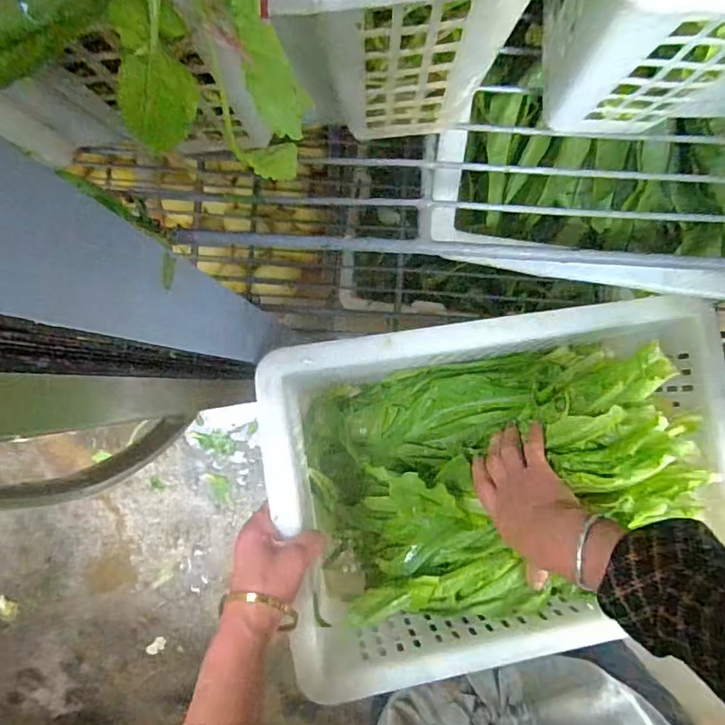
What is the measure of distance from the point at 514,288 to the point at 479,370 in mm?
119

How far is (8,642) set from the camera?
1.267 meters

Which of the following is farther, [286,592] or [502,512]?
[502,512]

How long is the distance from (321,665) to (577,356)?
409 millimetres

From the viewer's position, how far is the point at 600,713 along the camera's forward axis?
1.436 ft

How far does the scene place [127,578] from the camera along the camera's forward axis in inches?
49.92

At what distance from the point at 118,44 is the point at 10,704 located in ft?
5.435

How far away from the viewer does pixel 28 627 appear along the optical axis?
1256mm

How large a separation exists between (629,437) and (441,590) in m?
0.240

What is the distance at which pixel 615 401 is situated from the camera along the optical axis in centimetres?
50.8

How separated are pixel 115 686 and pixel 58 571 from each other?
298 mm

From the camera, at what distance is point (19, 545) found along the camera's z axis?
4.193 feet

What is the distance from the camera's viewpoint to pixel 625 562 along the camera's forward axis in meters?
0.379

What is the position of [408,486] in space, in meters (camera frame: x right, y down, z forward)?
(0.049, 0.131, 0.578)

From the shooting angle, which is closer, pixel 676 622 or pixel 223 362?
pixel 676 622

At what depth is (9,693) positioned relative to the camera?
1.308 meters

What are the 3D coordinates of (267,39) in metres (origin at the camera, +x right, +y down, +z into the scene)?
(-0.029, -0.098, 0.170)

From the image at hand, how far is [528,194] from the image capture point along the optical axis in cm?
53.1

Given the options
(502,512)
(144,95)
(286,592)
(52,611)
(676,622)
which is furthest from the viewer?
(52,611)

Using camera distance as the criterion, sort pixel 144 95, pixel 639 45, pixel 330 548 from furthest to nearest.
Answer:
1. pixel 330 548
2. pixel 639 45
3. pixel 144 95

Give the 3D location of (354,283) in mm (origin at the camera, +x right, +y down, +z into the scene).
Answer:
(-10, -102, 715)

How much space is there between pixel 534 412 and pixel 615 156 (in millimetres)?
254

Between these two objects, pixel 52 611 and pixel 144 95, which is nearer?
pixel 144 95
